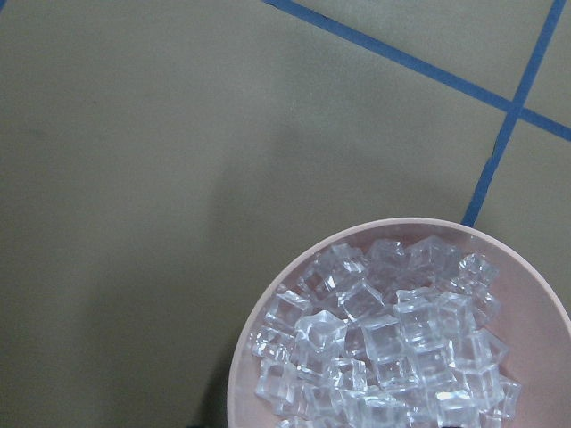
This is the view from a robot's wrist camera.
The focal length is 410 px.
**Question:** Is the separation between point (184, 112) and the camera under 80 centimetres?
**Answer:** Yes

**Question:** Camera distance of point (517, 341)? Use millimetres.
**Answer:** 273 millimetres

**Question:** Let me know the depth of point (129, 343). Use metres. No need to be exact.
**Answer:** 0.31 metres

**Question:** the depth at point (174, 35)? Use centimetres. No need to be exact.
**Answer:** 32 centimetres

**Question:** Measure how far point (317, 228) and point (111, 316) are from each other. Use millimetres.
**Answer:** 172 millimetres

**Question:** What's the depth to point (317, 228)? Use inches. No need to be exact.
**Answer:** 13 inches

